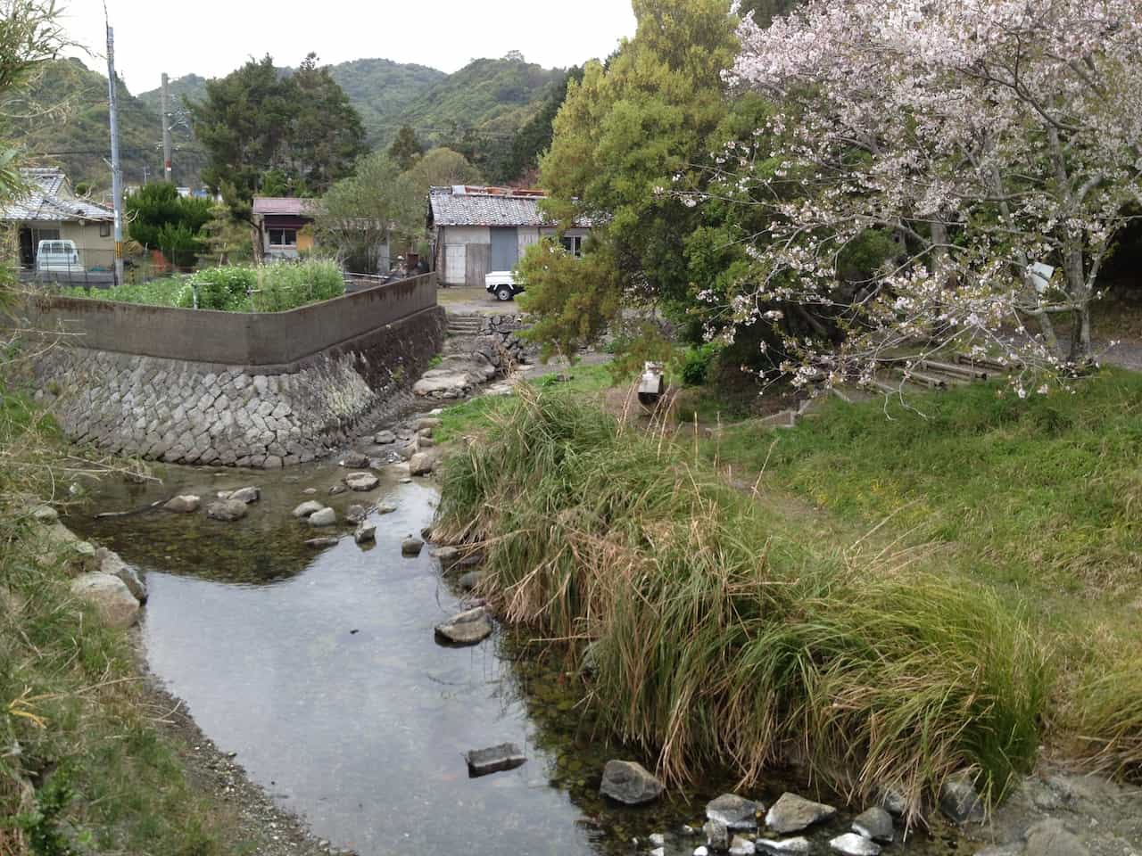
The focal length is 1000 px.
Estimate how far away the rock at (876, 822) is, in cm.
725.8
